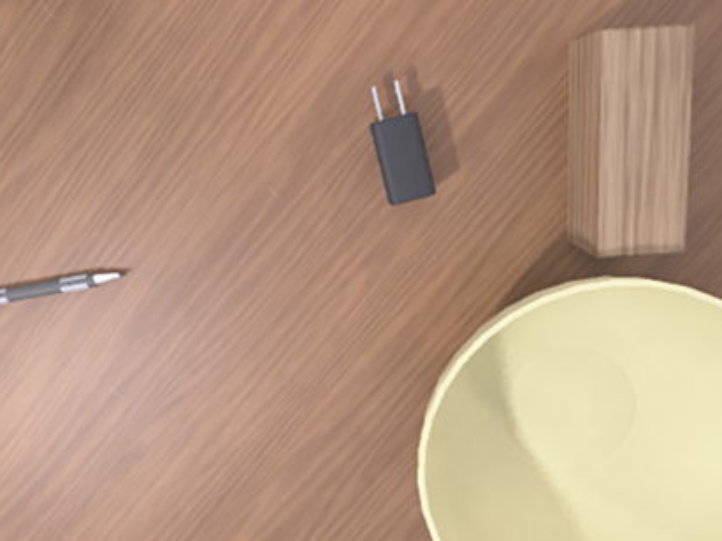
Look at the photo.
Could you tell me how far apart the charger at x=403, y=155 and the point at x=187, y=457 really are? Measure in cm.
around 23.5 cm
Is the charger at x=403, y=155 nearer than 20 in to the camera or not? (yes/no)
yes
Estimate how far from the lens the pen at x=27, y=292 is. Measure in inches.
around 15.7 in
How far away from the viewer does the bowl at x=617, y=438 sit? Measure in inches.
around 16.7 in
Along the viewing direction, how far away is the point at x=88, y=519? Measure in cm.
around 44.0 cm
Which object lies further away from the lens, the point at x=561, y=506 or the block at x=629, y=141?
the point at x=561, y=506
